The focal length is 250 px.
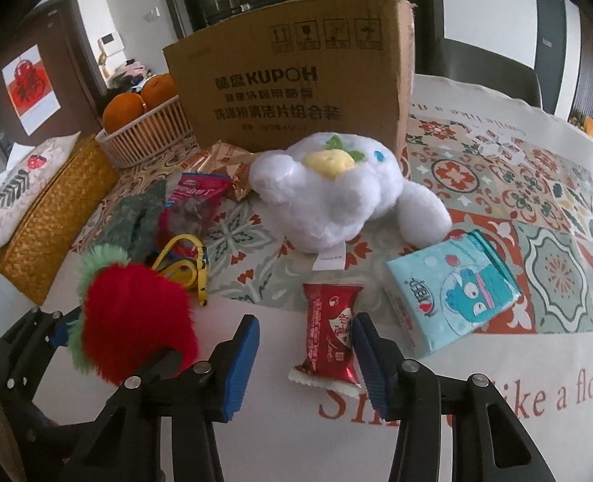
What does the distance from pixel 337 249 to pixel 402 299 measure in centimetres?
4.4

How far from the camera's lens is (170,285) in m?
0.12

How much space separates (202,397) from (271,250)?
11.8 cm

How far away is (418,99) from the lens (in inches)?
12.50

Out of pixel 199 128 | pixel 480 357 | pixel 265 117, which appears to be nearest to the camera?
pixel 480 357

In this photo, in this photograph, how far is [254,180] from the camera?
0.12 m

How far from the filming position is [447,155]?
21.1 centimetres

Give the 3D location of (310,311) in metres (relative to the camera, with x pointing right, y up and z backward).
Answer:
(0.007, -0.035, -0.119)

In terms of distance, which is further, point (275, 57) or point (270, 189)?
point (275, 57)

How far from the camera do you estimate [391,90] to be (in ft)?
0.45

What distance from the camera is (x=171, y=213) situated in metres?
0.18

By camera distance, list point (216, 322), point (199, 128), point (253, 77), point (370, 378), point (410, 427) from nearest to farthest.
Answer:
1. point (410, 427)
2. point (370, 378)
3. point (216, 322)
4. point (253, 77)
5. point (199, 128)

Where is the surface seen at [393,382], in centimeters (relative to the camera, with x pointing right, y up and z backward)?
(2.9, -4.3, -6.2)

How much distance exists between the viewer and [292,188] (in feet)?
0.38

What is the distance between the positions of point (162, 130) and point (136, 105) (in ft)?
0.21

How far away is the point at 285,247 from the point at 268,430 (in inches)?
4.58

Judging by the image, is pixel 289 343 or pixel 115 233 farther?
pixel 115 233

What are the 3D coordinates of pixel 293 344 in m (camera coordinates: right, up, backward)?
(-0.002, -0.057, -0.127)

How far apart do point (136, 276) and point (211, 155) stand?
147 millimetres

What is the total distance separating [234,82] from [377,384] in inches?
9.30

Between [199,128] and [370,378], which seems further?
[199,128]

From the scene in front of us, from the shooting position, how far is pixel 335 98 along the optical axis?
0.16 m

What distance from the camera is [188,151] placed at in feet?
1.01
